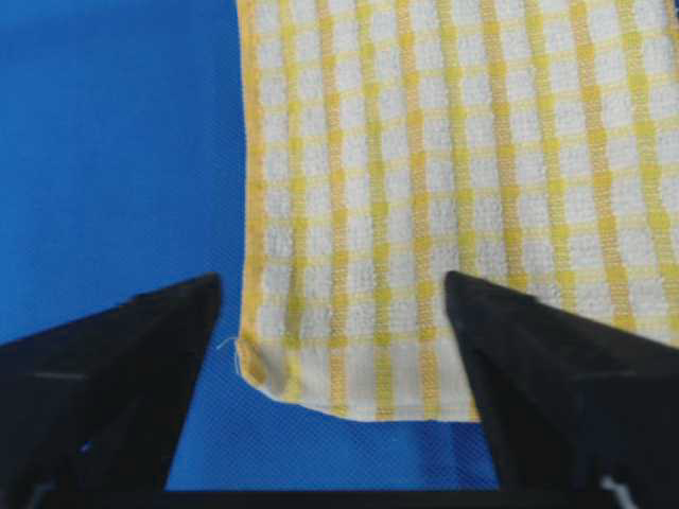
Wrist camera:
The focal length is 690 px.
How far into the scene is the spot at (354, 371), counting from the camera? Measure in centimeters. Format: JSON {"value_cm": 19.7}
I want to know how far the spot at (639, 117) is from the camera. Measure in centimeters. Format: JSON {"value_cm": 19.4}
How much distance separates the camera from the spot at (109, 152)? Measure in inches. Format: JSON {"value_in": 9.3}
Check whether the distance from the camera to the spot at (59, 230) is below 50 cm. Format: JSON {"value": true}
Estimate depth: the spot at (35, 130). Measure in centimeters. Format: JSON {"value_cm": 24.6}
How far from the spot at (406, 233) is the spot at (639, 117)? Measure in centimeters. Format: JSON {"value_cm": 7.3}
